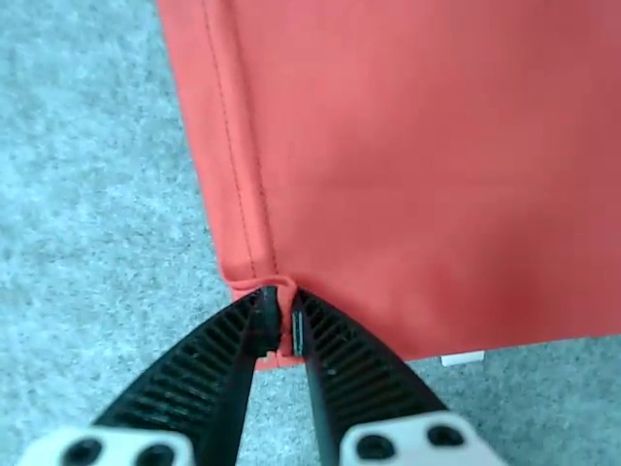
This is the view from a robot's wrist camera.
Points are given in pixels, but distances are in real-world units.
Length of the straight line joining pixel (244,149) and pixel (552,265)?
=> About 10.1 centimeters.
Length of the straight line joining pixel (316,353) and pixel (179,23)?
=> About 9.3 centimeters.
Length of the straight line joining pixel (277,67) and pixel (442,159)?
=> About 5.4 centimeters.
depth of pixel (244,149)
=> About 12.8 centimeters.
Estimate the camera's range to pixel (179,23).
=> About 12.0 centimeters.
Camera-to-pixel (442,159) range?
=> About 12.9 centimeters.
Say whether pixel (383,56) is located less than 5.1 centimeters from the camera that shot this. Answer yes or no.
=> No.
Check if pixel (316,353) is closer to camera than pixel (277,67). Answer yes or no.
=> Yes.
